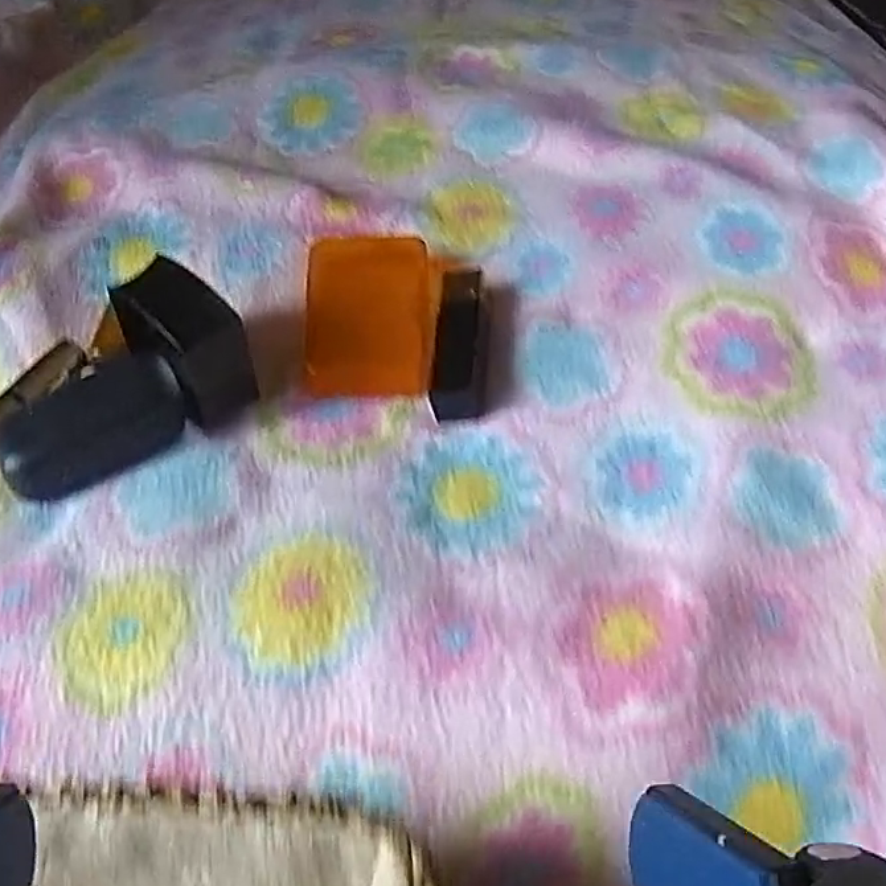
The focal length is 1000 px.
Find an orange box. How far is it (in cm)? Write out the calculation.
Pixel: (368, 290)
Edges: (306, 314), (434, 320)
Size in pixels = √((434 - 306)² + (320 - 314)²) = 128 px
True size ≈ 5.8 cm
Depth = focal length × true size / size in pixels = 1000 × 5.8 / 128 = 45.3 cm
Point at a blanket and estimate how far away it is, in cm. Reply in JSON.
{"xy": [824, 517], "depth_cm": 33.4}
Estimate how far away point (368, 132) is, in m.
0.539
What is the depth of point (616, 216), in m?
0.458
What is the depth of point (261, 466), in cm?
41.1
